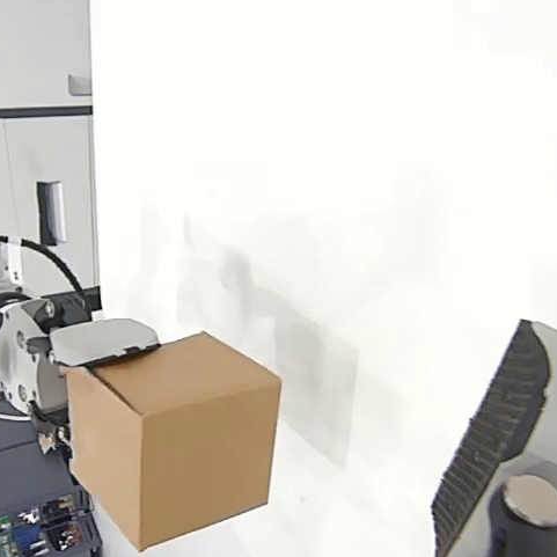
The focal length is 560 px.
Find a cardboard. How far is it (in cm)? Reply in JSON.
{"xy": [171, 430], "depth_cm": 26.1}
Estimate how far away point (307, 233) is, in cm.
33.2
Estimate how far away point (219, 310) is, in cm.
46.0
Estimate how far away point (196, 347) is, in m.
0.331
